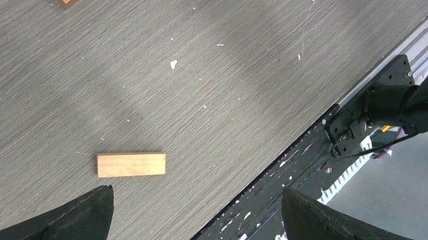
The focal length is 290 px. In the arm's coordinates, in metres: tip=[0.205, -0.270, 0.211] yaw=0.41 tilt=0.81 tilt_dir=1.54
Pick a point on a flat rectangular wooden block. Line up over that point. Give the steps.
Flat rectangular wooden block: pixel (131, 165)
Spot straight below the gripper: (128, 148)
Error right in the picture ~ 0.000 m
Error up in the picture ~ -0.016 m
Picture right, in the arm's axes = (cos(yaw), sin(yaw)) = (cos(0.41), sin(0.41)) = (0.917, 0.399)
Picture up, in the arm's axes = (-sin(yaw), cos(yaw)) = (-0.399, 0.917)
Move = error right * picture right + error up * picture up = 0.000 * (0.917, 0.399) + (-0.016) * (-0.399, 0.917) = (0.006, -0.015) m
Goal = tip + move = (0.205, -0.270) + (0.006, -0.015) = (0.211, -0.285) m
Length of the move = sqrt(0.006**2 + (-0.015)**2) = 0.016 m
Lined up already (within 0.02 m)? 0.016 < 0.02, so yes
